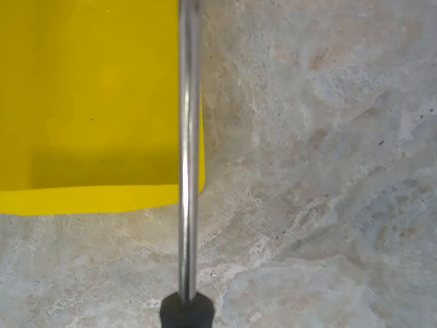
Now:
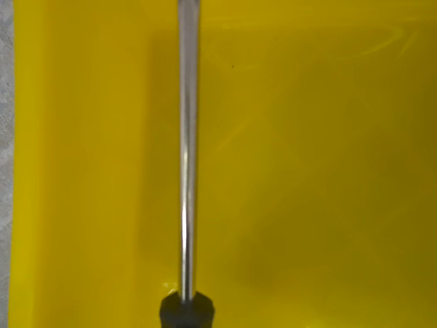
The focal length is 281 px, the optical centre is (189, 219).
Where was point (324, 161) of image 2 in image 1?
[117, 13]
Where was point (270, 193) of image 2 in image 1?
[94, 31]
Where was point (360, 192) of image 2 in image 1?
[134, 24]
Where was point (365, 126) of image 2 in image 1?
out of view
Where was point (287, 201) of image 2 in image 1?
[102, 33]
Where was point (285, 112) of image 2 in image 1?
out of view
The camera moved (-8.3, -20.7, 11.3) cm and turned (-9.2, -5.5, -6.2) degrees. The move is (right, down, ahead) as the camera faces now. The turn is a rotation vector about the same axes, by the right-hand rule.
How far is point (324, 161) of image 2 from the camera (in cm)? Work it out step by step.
In image 1: (117, 13)
Lens distortion: small, but non-square pixels can throw off triangulation
Estimated depth ≈ 12.6 cm
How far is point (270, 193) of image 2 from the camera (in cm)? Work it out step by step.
In image 1: (94, 31)
Lens distortion: small, but non-square pixels can throw off triangulation
Estimated depth ≈ 13.0 cm
